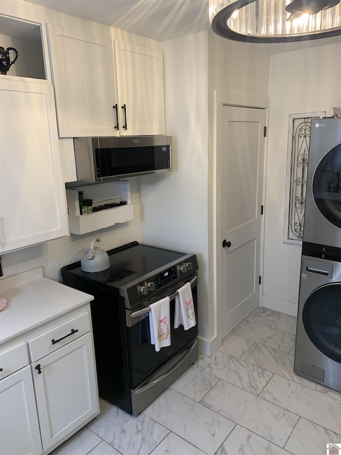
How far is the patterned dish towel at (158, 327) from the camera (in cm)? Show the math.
Edge pixels: (158, 300), (159, 350)
Actual size: about 31.3 cm
Apparent size = sqrt((159 - 158)^2 + (350 - 300)^2) = 50 px
Focal length: about 350 px
Distance from the camera = focal length * actual size / apparent size = 350 * 31.3 / 50 = 219.1 cm
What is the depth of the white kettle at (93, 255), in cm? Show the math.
Edge pixels: (95, 238), (95, 272)
Actual size: about 23.0 cm
Apparent size = 272 - 238 = 34 px
Distance from the camera = focal length * actual size / apparent size = 350 * 23.0 / 34 = 236.8 cm
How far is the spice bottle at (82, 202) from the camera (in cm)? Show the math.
Edge pixels: (81, 191), (84, 214)
Actual size: about 16.3 cm
Apparent size = sqrt((84 - 81)^2 + (214 - 191)^2) = 23 px
Distance from the camera = focal length * actual size / apparent size = 350 * 16.3 / 23 = 248.0 cm
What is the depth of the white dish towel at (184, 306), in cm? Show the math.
Edge pixels: (187, 282), (184, 330)
Actual size: about 32.8 cm
Apparent size = sqrt((187 - 184)^2 + (330 - 282)^2) = 48 px
Distance from the camera = focal length * actual size / apparent size = 350 * 32.8 / 48 = 239.2 cm
